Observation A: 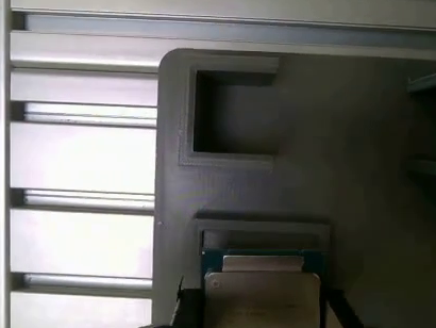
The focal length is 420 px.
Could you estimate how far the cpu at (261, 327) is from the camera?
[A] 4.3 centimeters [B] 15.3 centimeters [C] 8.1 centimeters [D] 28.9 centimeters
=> [B] 15.3 centimeters
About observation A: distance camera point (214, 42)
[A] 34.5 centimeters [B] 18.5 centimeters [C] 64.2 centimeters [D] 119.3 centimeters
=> [B] 18.5 centimeters
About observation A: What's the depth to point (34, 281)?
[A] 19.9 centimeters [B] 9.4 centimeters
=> [A] 19.9 centimeters
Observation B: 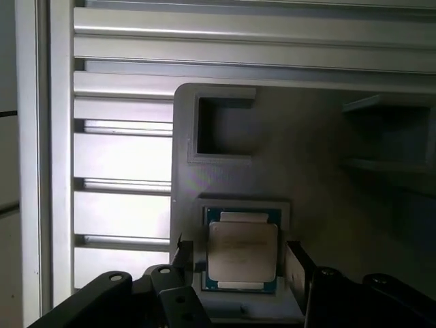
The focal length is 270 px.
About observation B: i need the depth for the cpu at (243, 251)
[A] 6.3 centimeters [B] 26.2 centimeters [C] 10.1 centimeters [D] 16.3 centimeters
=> [D] 16.3 centimeters
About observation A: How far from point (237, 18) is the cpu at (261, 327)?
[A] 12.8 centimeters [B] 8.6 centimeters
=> [A] 12.8 centimeters
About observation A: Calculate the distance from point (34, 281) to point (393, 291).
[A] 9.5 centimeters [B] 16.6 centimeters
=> [B] 16.6 centimeters
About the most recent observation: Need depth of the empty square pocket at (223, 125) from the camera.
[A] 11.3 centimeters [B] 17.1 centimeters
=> [B] 17.1 centimeters
